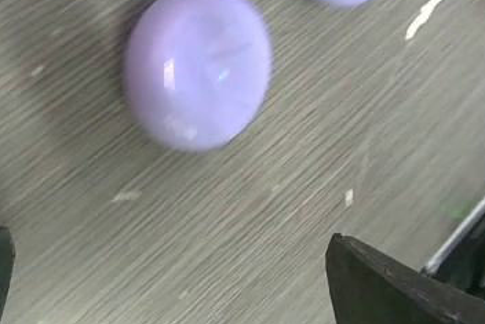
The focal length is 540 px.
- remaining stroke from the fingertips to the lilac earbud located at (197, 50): 0.04 metres
